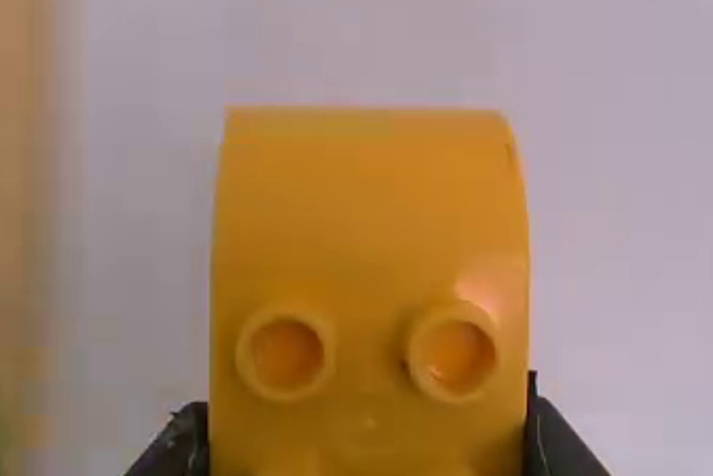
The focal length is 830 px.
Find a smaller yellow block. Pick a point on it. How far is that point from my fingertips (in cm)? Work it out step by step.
Where the fingertips would meet: at (348, 451), depth ≈ 9.5 cm
Smaller yellow block: at (369, 398), depth ≈ 8.0 cm
Ahead = object depth - fingertip depth = 8.0 - 9.5 = -1.5 cm
Right of the fingertips ≈ 0.2 cm
Down from the fingertips ≈ -1.1 cm
Total distance = √(ahead² + right² + down²) = √((-1.5)² + 0.2² + (-1.1)²) = 1.9 cm
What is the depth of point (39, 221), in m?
0.245
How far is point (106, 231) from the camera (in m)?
0.246
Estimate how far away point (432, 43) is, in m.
0.263
